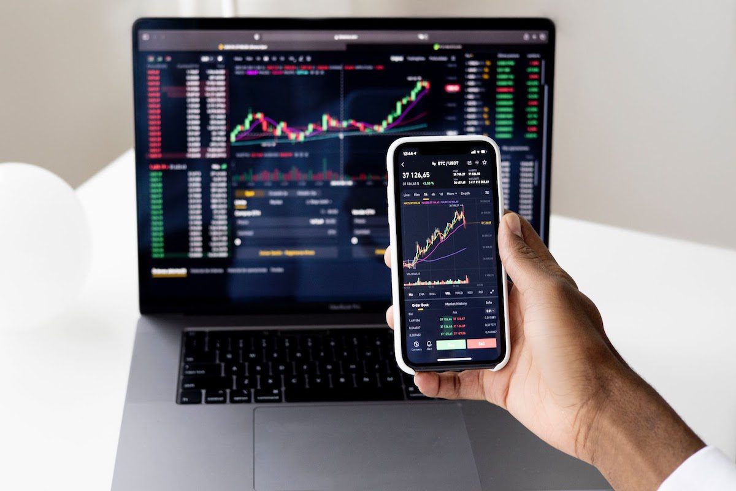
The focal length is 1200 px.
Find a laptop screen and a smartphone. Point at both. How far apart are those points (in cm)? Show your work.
Laptop screen: at (313, 148), depth ≈ 95.8 cm
Smartphone: at (446, 253), depth ≈ 81.6 cm
Difference in the image plane ≈ 12.7 cm
Depth difference = 95.8 - 81.6 = 14.2 cm
Distance = √(difference in the image plane² + depth difference²) = √(12.7² + 14.2²) = 19.1 cm
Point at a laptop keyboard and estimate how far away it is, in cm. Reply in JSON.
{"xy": [290, 366], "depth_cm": 89.3}
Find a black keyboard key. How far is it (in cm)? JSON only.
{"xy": [206, 382], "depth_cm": 87.1}
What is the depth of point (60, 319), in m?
0.982
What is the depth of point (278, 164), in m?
0.956
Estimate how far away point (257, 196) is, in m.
0.959
